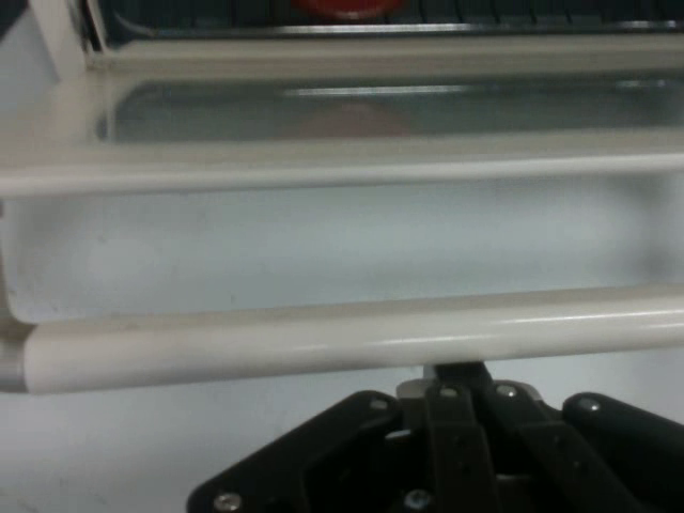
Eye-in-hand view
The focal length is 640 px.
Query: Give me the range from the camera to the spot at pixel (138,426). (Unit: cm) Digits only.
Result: 30
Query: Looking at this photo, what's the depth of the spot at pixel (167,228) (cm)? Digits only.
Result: 35
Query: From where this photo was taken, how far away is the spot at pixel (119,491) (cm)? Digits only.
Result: 28
